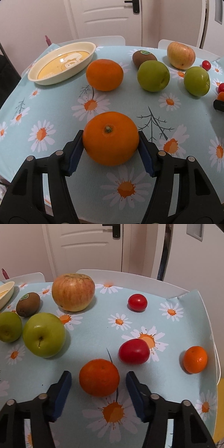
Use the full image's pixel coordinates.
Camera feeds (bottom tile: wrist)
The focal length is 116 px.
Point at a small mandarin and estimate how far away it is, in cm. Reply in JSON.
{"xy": [99, 377], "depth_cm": 9.5}
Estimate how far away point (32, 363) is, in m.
0.14
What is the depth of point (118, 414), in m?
0.10
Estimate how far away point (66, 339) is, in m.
0.16
